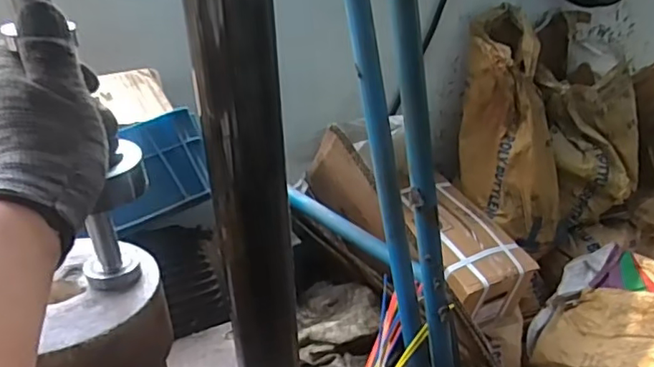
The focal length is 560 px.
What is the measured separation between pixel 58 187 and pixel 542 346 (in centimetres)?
118.5

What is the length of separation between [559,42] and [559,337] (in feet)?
2.61

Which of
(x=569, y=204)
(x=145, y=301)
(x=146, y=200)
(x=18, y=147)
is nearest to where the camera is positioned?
(x=18, y=147)

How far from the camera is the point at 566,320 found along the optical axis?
1.29 meters

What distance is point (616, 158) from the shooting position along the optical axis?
136.9 cm

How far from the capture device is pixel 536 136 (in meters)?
1.29

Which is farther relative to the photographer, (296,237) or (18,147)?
(296,237)

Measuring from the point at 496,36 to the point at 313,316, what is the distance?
30.62 inches

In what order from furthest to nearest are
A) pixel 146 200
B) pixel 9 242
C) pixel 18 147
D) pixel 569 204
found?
pixel 569 204, pixel 146 200, pixel 18 147, pixel 9 242

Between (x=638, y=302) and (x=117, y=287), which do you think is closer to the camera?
(x=117, y=287)

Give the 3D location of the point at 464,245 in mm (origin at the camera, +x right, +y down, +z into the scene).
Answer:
(282, 127, 1118)

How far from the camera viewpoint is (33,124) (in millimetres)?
353

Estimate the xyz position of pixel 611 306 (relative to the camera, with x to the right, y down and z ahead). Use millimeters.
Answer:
(696, 300, 1265)

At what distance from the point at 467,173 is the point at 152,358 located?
1.02m

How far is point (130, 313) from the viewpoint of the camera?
44.8 cm

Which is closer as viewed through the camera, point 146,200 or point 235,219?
point 235,219

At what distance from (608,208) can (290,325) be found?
1.17 m

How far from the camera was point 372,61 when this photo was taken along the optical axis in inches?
23.23

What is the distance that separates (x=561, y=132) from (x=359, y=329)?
2.824 feet

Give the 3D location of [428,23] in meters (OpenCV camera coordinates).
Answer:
(0.230, -0.354, 1.281)

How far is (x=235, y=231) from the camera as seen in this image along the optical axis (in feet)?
1.68

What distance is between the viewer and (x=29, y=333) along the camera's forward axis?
0.29m

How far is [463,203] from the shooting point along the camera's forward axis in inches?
48.15
